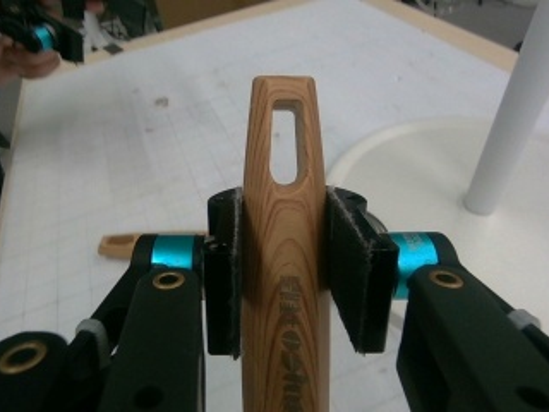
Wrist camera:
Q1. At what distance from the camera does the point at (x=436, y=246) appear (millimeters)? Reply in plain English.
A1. The camera is 80 mm from the point at (x=436, y=246).

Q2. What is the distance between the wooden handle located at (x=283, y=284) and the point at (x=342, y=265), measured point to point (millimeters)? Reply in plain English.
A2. About 14 mm, straight-line.

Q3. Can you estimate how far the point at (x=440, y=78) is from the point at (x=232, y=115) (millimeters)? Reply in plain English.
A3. Straight line: 218 mm.

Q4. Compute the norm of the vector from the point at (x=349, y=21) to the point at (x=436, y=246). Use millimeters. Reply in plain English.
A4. Close to 522 mm.

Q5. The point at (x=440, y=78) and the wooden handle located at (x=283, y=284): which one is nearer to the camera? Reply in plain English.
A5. I'd say the wooden handle located at (x=283, y=284).

